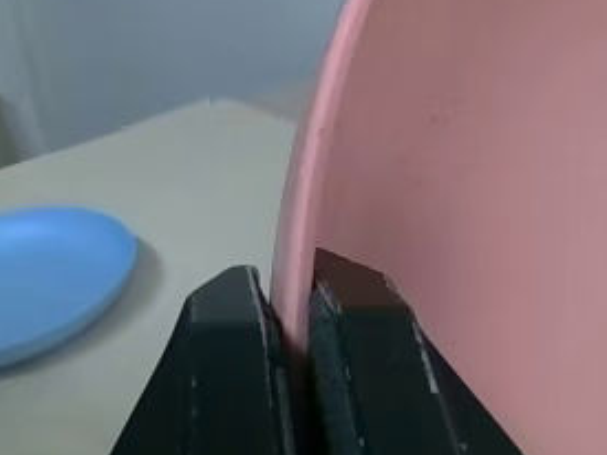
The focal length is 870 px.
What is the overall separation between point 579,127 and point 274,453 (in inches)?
3.65

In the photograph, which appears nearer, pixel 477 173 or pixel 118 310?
pixel 477 173

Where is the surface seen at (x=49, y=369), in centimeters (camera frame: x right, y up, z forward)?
(-14.6, -8.2, 48.8)

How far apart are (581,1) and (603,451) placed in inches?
2.70

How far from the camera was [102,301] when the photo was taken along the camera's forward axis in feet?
1.729

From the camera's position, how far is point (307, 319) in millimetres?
81

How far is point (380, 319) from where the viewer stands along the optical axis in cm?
7.6

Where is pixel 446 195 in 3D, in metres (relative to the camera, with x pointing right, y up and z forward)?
(0.019, 0.004, 0.123)

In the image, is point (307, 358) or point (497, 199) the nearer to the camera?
point (307, 358)

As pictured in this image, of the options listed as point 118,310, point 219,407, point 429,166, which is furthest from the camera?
point 118,310

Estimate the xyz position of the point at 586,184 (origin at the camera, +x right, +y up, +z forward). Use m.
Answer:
(0.043, 0.007, 0.139)

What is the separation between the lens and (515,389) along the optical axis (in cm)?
12.8

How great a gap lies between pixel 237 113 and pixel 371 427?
31.15 inches

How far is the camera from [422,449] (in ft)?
0.218

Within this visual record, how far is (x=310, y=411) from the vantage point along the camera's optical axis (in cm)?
7.5

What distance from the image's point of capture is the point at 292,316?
0.263ft

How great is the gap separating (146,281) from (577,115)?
1.493 feet

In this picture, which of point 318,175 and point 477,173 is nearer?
point 318,175

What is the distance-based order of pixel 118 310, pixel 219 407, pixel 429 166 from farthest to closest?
pixel 118 310
pixel 429 166
pixel 219 407

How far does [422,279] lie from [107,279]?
1.546ft

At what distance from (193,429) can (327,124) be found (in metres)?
0.035

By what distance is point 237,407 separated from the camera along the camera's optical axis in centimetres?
6.7

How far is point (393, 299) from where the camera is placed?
79 mm
